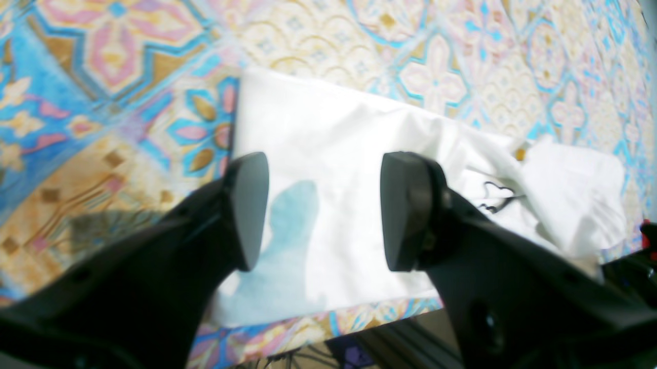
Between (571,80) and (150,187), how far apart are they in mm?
512

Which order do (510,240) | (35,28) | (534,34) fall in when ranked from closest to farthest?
(510,240) < (35,28) < (534,34)

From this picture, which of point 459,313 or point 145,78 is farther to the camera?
point 145,78

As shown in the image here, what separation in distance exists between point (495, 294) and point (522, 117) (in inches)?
13.65

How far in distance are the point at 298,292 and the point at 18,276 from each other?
0.158 m

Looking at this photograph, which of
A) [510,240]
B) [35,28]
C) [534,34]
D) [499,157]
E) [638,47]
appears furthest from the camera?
[638,47]

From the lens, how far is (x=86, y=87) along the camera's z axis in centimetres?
15.0

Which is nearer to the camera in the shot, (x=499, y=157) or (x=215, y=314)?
(x=215, y=314)

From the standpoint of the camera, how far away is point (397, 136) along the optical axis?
0.233 meters

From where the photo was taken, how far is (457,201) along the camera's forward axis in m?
0.083

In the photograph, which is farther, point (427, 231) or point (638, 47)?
point (638, 47)

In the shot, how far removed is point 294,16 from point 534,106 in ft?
1.037

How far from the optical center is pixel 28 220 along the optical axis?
0.466 ft

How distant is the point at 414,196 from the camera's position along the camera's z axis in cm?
8.1

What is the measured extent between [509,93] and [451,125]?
13.3 centimetres

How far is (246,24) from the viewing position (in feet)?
0.605

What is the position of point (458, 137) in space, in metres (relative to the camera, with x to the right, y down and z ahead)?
(0.115, -0.046, 0.257)

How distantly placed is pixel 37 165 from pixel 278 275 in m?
0.150

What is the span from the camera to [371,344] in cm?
41.3

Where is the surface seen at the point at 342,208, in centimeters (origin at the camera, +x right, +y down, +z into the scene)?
(0.6, 1.7, 22.4)

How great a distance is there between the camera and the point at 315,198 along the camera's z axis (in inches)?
8.39

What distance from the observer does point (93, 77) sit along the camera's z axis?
0.151 m

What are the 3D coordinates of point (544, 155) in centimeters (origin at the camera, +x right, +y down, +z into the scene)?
(24.9, -3.8, 32.8)
